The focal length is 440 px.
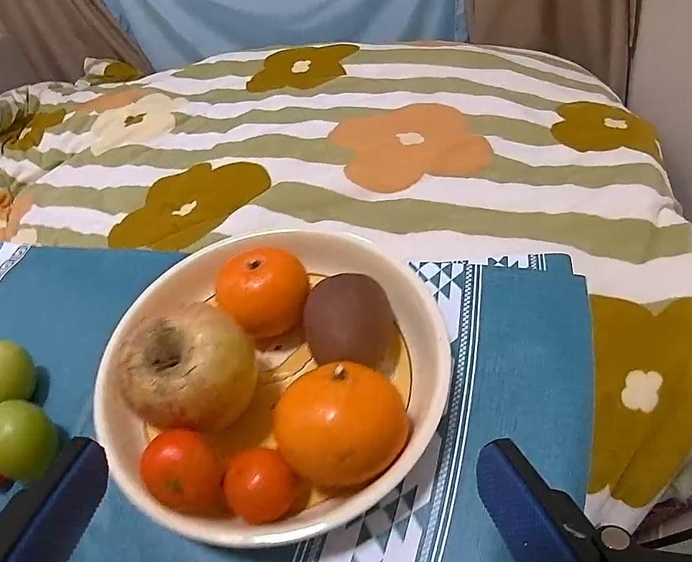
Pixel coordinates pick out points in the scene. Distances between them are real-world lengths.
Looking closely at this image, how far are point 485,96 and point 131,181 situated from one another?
29.69 inches

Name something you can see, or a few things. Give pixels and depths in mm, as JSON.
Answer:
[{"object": "kiwi", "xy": [350, 317], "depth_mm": 229}, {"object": "large apple", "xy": [186, 367], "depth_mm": 189}]

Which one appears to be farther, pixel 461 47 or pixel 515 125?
pixel 461 47

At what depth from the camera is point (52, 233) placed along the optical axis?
0.758 metres

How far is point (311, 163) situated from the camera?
2.401 feet

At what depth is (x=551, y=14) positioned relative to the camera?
1.036 meters

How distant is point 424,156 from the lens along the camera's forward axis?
71.3cm

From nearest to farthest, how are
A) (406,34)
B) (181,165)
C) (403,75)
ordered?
1. (181,165)
2. (403,75)
3. (406,34)

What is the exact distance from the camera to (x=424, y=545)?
0.179 meters

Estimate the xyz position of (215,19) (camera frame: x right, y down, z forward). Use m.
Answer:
(-0.437, -0.966, 1.341)

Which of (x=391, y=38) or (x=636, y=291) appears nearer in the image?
(x=636, y=291)

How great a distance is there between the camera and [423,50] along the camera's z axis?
0.978 meters

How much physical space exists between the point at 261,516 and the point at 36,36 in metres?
1.986

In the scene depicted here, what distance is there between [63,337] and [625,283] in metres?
0.613

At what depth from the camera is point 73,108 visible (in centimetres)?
111.0

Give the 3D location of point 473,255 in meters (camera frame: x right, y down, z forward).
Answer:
(0.166, -0.035, 0.553)

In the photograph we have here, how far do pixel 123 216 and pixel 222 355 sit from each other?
2.221 ft

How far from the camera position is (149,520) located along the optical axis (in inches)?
7.78
